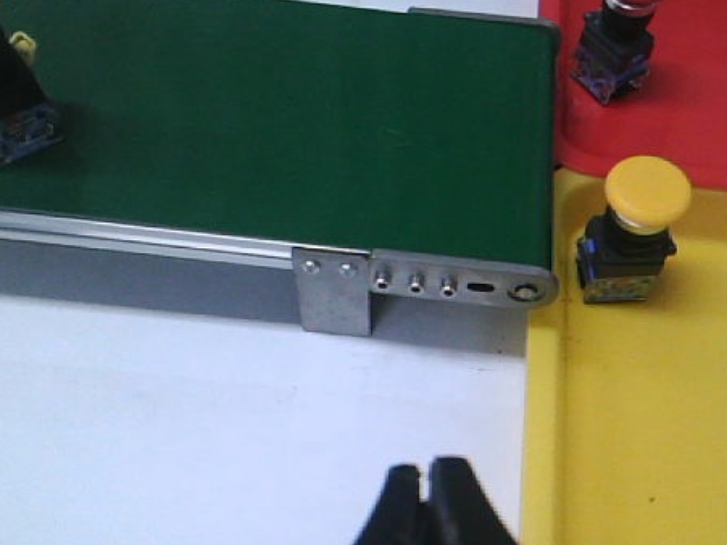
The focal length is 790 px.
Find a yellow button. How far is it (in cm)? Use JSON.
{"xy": [645, 187], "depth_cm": 34.7}
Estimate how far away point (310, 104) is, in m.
0.374
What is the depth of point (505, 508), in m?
0.349
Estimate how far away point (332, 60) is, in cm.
38.9
